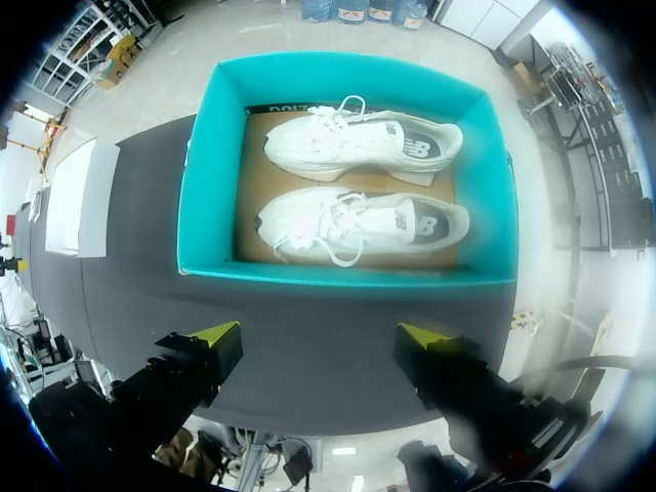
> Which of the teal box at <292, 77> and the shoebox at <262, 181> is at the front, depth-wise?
The teal box
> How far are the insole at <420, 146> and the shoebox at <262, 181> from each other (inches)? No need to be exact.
~10 inches
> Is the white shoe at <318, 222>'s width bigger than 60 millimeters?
Yep
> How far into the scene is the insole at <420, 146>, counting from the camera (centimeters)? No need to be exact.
~29 centimeters
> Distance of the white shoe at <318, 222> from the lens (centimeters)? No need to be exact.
~26 centimeters
